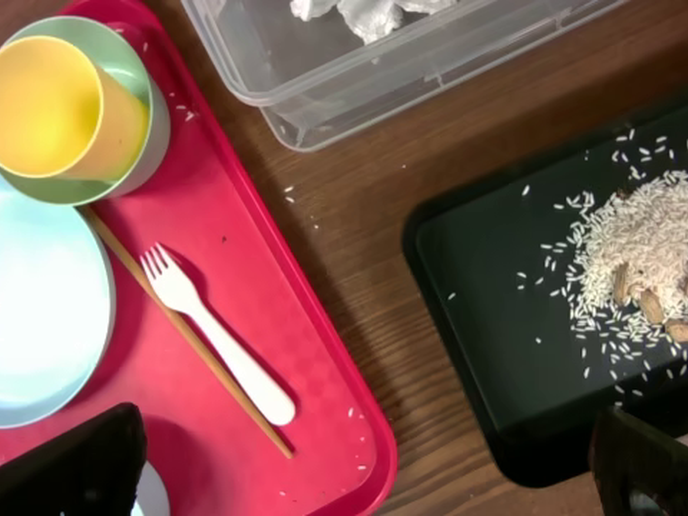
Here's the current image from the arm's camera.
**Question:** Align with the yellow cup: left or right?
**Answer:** left

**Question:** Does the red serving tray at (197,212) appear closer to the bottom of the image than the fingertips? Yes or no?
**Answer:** No.

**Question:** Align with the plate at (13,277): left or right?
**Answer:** left

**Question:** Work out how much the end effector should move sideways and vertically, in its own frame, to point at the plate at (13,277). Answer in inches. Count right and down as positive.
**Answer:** (-10.4, 3.4)

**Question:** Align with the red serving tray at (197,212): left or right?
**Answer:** left

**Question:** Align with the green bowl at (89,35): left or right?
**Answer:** left

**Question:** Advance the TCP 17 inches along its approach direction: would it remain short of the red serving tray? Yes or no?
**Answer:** No.

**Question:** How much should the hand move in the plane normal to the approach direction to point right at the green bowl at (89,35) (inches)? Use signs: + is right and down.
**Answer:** (-6.9, -3.1)

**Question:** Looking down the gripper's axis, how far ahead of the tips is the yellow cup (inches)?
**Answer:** 8.1

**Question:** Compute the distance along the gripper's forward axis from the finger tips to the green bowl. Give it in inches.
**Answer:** 9.7

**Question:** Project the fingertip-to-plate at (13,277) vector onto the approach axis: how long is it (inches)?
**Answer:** 9.1

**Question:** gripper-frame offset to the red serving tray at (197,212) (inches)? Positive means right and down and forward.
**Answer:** (-4.8, 1.5, 9.5)

